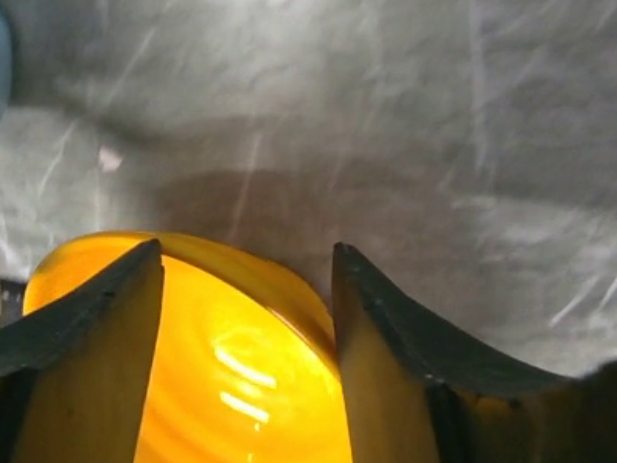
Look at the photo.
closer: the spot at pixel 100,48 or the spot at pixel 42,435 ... the spot at pixel 42,435
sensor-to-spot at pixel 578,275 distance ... 0.172 meters
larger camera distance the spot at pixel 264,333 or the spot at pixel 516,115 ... the spot at pixel 264,333
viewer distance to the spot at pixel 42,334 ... 0.088 meters
